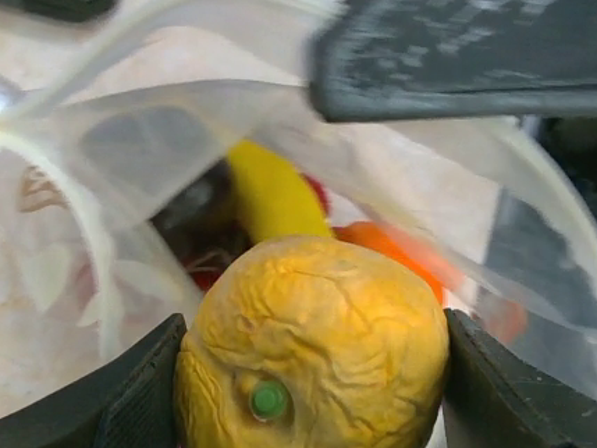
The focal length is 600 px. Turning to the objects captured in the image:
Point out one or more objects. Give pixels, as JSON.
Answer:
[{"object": "open zip-top bag", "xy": [138, 150]}]

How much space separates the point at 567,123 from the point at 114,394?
372 millimetres

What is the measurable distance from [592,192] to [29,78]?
1.183 ft

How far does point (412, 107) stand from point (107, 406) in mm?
66

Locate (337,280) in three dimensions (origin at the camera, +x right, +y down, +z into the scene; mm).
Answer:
(8, 11, 115)

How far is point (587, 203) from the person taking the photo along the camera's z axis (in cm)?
39.9

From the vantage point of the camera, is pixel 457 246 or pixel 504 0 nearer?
pixel 504 0

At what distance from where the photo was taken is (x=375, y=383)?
0.108 m

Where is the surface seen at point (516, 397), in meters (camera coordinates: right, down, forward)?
(0.034, 0.027, 0.092)

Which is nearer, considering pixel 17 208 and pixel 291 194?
pixel 291 194

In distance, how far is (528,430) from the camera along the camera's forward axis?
0.274 feet

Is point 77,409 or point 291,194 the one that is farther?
point 291,194

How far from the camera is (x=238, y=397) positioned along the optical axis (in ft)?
0.374

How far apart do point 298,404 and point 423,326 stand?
0.029 m

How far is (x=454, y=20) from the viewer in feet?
0.299

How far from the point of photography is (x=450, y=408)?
133 mm

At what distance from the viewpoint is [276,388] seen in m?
0.111

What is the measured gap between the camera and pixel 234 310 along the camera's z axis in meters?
0.116
